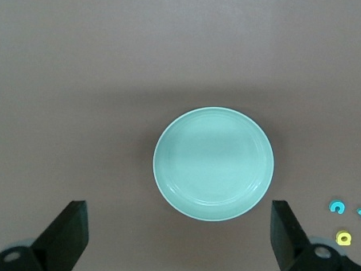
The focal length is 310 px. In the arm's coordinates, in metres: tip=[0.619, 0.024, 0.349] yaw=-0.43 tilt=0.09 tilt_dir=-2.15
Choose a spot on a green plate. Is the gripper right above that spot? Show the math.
Green plate: at (213, 165)
Going straight down, the gripper lands at: (196, 87)
Error right in the picture ~ 0.027 m
Error up in the picture ~ -0.133 m
Picture right, in the arm's axes = (cos(yaw), sin(yaw)) = (cos(-0.43), sin(-0.43)) = (0.909, -0.417)
Picture up, in the arm's axes = (-sin(yaw), cos(yaw)) = (0.417, 0.909)
Move = error right * picture right + error up * picture up = 0.027 * (0.909, -0.417) + (-0.133) * (0.417, 0.909) = (-0.031, -0.132) m
Target = tip + move = (0.619, 0.024) + (-0.031, -0.132) = (0.588, -0.108) m
Distance to move = sqrt((-0.031)**2 + (-0.132)**2) = 0.136 m
Lined up (within 0.02 m)? 0.136 >= 0.02, so no
